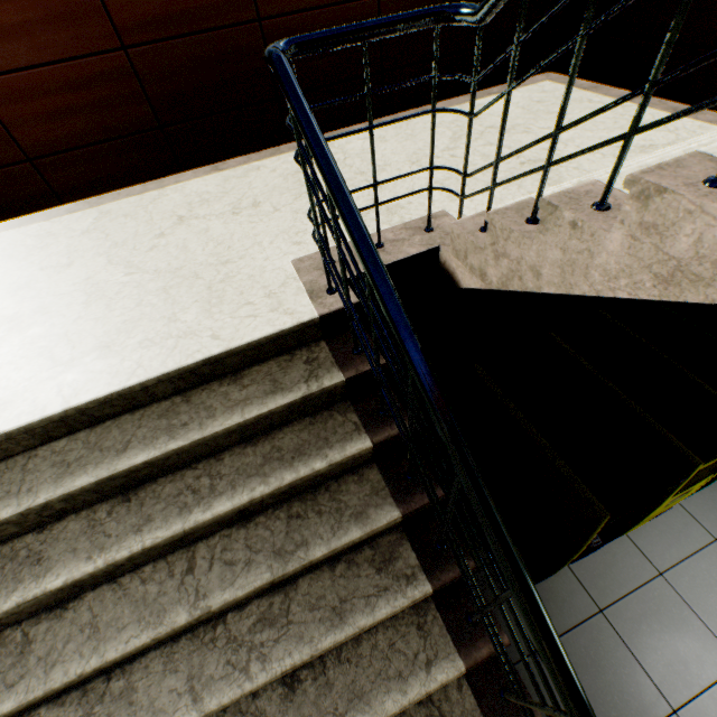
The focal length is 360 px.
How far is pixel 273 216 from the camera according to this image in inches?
98.3

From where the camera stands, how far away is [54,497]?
4.93 feet

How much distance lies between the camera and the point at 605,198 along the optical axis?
1.17 metres

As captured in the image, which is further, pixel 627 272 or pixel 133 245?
pixel 133 245

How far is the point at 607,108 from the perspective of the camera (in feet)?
3.46

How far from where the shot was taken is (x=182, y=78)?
9.15 ft

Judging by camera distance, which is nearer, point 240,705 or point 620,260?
point 620,260

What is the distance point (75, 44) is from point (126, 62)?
29 cm

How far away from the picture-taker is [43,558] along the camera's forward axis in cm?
152

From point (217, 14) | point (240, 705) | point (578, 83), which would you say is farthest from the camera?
point (578, 83)

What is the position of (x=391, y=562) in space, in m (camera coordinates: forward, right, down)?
(1.67, 0.15, 0.95)

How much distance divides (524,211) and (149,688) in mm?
2550

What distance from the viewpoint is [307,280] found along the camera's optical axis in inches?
78.1

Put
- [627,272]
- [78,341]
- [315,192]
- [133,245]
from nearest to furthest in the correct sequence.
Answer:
[627,272]
[315,192]
[78,341]
[133,245]

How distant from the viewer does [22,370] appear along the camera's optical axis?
5.81ft

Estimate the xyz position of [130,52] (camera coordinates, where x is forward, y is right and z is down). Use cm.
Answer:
(258, -164, -221)

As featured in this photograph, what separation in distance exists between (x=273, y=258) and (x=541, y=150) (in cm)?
219

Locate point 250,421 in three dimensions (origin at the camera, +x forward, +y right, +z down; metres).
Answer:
(1.66, -0.50, 0.29)

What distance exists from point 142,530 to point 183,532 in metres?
0.18

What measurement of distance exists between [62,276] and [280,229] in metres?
1.43

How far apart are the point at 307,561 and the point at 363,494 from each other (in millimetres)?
373

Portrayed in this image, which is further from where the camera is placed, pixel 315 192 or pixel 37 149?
pixel 37 149

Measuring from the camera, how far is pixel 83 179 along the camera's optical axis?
117 inches
